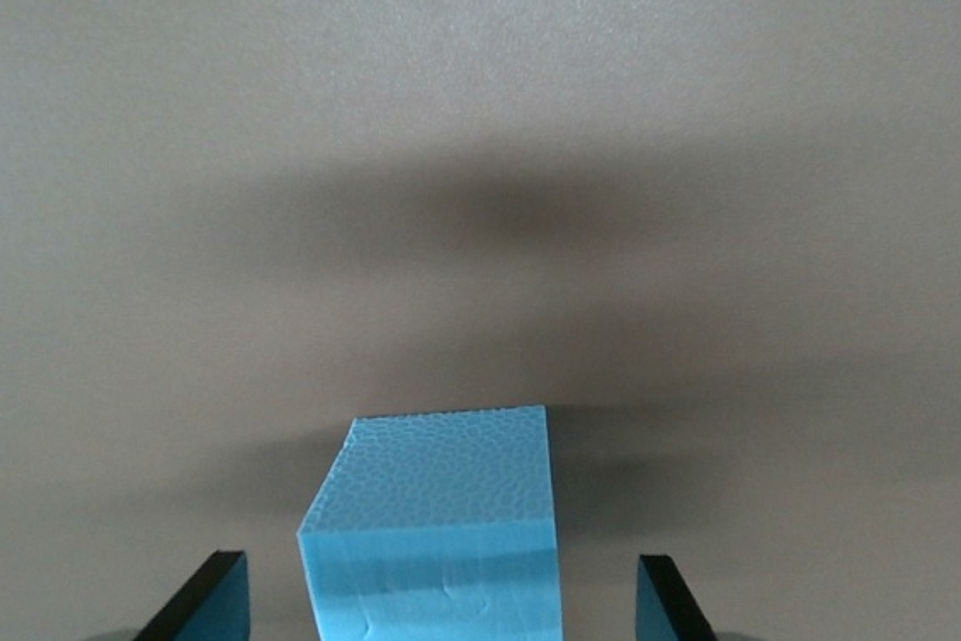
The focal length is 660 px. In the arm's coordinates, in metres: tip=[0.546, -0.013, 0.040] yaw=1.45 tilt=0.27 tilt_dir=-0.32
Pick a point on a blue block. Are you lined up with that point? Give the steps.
Blue block: at (426, 533)
Where the gripper would land: (445, 567)
Gap right in the image ~ -0.002 m
Gap up in the image ~ 0.019 m
Image right, in the arm's axes = (cos(yaw), sin(yaw)) = (cos(1.45), sin(1.45)) = (0.121, 0.993)
Image up, in the arm's axes = (-sin(yaw), cos(yaw)) = (-0.993, 0.121)
Move = gap right * image right + gap up * image up = -0.002 * (0.121, 0.993) + 0.019 * (-0.993, 0.121) = (-0.019, 0.000) m
Goal = tip + move = (0.546, -0.013) + (-0.019, 0.000) = (0.527, -0.013) m
Length of the move = sqrt((-0.019)**2 + 0.000**2) = 0.019 m
Lined up (within 0.02 m)? 0.019 < 0.02, so yes
